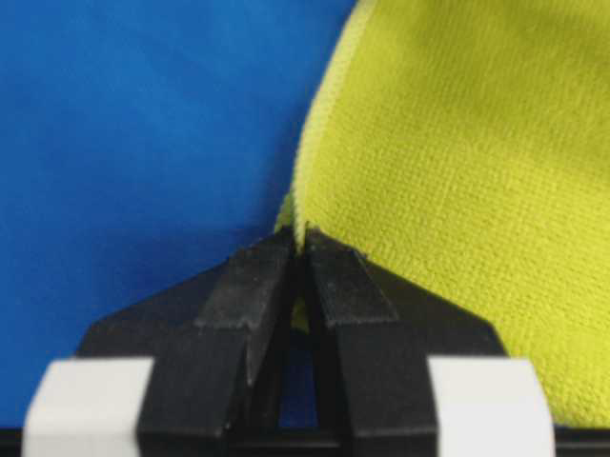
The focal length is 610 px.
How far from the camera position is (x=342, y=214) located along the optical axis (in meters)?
0.165

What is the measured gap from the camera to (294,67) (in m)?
0.176

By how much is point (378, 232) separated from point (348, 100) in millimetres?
40

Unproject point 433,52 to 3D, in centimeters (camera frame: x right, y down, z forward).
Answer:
(4.0, -4.9, 17.4)

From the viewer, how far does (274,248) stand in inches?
5.05

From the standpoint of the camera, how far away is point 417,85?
17.3 cm

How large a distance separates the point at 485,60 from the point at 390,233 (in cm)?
5.7

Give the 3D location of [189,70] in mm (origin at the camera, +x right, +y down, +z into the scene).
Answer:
(-31, -45, 178)

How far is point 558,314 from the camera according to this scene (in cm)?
15.6

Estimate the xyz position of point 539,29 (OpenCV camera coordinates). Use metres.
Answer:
(0.070, -0.055, 0.171)

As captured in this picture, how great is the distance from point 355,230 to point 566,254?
5.6cm

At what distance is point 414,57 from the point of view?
175mm

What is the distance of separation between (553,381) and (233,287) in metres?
0.096

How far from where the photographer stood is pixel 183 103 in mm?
176

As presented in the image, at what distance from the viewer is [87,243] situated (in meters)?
0.170

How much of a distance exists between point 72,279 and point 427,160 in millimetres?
103

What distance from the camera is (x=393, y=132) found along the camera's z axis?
0.557ft
